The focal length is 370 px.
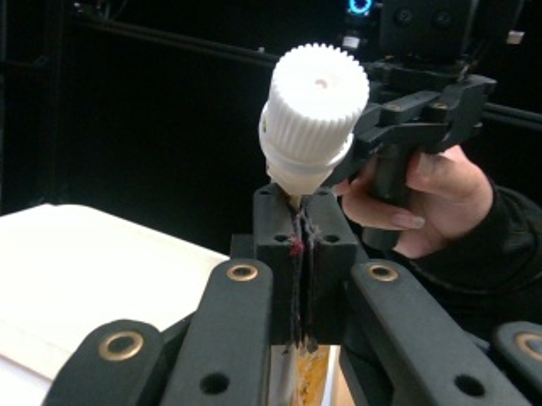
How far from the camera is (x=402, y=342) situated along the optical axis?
53 millimetres

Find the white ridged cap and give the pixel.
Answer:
(312, 105)

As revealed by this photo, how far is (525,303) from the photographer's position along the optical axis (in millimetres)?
265

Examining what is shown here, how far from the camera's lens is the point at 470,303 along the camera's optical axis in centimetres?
27.2

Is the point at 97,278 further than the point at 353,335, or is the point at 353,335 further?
the point at 97,278

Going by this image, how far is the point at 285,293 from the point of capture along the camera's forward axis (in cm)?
8.0

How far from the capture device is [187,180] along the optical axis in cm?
105.9

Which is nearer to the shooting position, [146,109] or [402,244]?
[402,244]

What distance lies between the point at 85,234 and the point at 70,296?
0.107 m

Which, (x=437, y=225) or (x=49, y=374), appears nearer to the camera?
(x=437, y=225)

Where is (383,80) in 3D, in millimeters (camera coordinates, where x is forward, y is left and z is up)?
(199, -60, 66)

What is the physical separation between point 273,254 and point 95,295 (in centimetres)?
28.8

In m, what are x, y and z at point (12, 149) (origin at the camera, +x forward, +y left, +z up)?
(1.253, 0.912, 0.189)

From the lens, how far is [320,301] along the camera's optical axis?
79mm

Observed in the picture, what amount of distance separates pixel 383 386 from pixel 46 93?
137.3 cm

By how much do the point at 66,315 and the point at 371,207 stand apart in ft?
0.802

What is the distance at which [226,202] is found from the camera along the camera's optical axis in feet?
3.391

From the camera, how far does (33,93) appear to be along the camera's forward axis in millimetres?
1204
